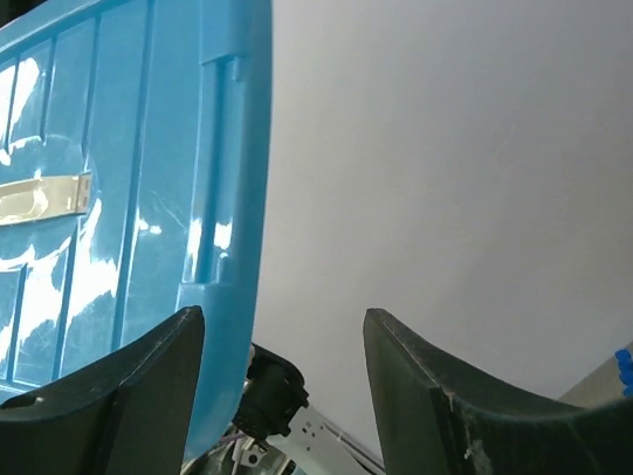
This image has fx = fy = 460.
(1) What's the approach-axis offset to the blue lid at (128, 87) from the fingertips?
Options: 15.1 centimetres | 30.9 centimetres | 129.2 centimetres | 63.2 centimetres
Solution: 15.1 centimetres
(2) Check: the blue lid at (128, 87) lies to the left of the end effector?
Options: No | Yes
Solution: Yes
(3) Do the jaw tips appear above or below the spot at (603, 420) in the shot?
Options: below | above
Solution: above
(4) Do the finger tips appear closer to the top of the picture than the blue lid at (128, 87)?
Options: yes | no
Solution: no
